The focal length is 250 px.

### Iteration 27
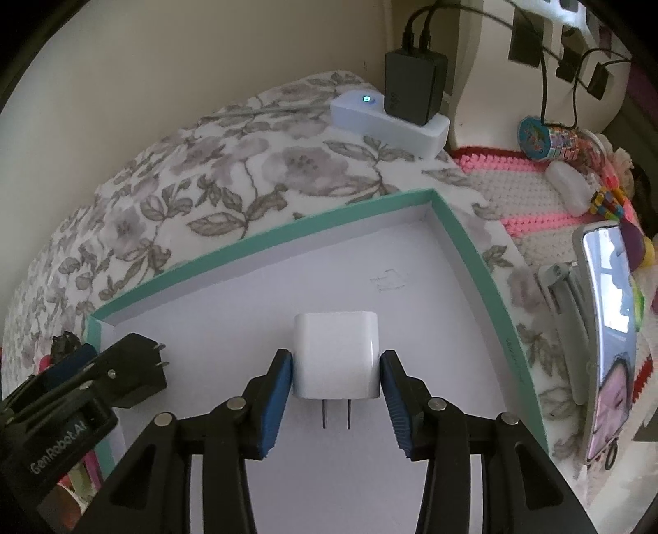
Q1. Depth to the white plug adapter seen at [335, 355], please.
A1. 11.2 centimeters

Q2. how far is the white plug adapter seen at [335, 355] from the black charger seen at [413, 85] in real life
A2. 20.0 centimeters

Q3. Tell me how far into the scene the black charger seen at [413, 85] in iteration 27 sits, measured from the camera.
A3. 14.1 centimeters


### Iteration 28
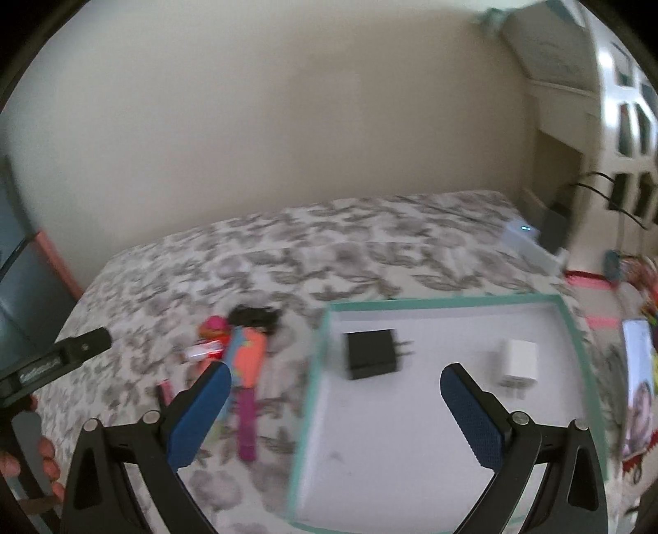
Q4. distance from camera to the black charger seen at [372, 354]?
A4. 23.0 centimeters

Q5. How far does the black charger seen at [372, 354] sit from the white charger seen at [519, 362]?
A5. 14.6 centimeters

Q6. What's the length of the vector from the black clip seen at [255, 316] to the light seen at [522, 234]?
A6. 40.5 centimeters

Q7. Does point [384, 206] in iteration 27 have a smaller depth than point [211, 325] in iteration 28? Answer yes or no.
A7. Yes

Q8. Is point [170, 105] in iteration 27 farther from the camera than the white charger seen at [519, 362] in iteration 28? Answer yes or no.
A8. Yes


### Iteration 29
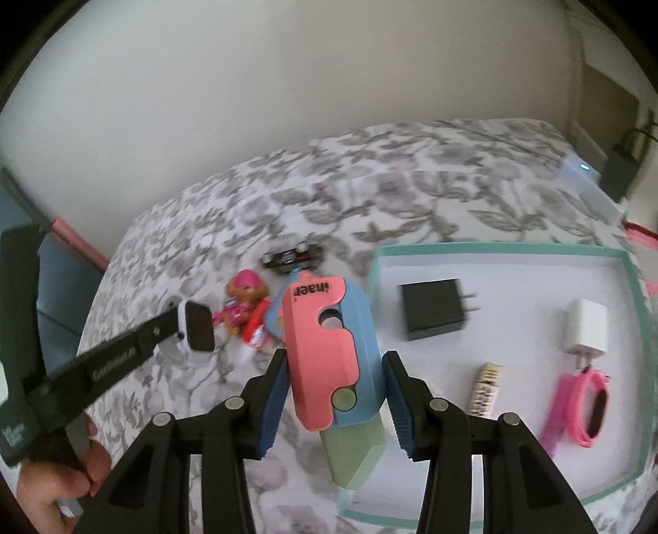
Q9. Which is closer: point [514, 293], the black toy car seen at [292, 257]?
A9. Point [514, 293]

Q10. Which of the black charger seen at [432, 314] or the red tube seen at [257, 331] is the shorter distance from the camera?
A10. The black charger


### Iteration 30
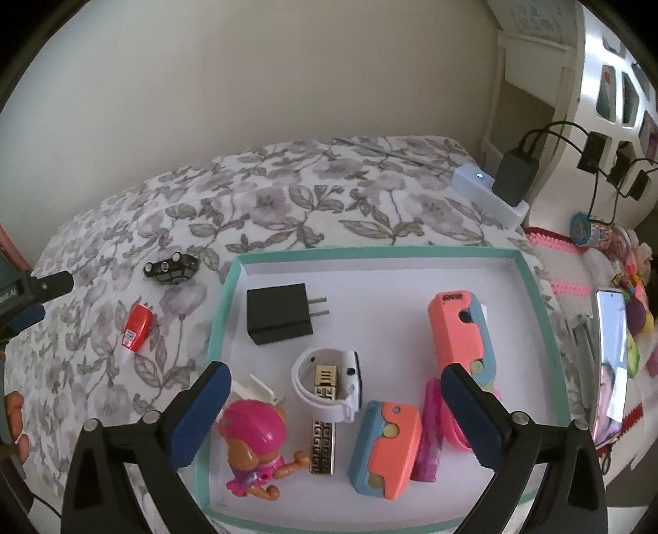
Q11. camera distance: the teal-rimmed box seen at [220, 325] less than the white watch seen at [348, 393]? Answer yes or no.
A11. No


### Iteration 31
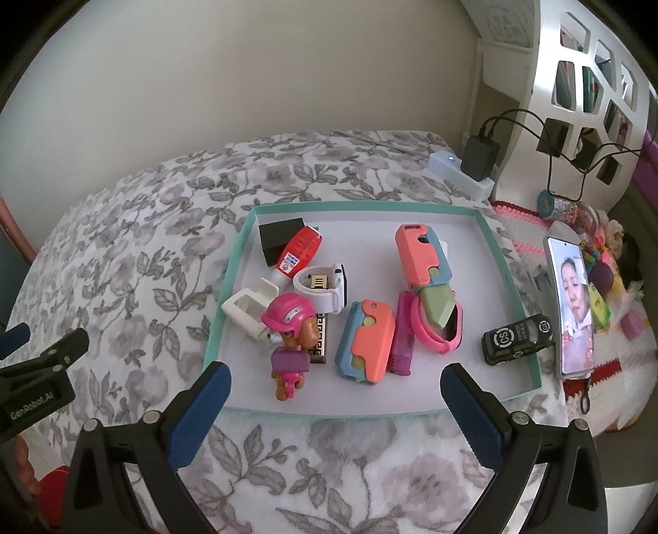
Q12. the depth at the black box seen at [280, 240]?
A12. 25.9 centimeters

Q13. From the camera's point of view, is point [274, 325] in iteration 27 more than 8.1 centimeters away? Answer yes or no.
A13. Yes

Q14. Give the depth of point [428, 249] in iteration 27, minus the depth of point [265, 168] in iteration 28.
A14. -36.7 centimeters

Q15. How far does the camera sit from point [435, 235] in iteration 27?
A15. 15.9 centimeters

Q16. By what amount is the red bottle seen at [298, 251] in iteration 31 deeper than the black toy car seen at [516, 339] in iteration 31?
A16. 6.8 centimeters

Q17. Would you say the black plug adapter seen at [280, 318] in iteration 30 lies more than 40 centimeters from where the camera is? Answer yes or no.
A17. No

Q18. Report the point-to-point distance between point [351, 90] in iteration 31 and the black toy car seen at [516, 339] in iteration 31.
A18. 57.3 centimeters

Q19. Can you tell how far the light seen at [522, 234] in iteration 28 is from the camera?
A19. 30.3 centimeters

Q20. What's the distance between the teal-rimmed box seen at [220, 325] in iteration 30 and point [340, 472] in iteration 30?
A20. 15.3 centimeters

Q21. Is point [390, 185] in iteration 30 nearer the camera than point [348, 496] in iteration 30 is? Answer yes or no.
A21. No

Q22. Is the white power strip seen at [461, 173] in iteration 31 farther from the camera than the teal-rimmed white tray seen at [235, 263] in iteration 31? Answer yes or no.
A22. Yes

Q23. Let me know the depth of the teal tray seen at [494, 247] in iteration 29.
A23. 19.4 centimeters

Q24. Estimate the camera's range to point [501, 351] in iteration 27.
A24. 11.7 centimeters

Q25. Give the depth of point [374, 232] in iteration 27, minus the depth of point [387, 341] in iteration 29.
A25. -4.7 centimeters

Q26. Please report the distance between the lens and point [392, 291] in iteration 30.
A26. 22.9 centimeters

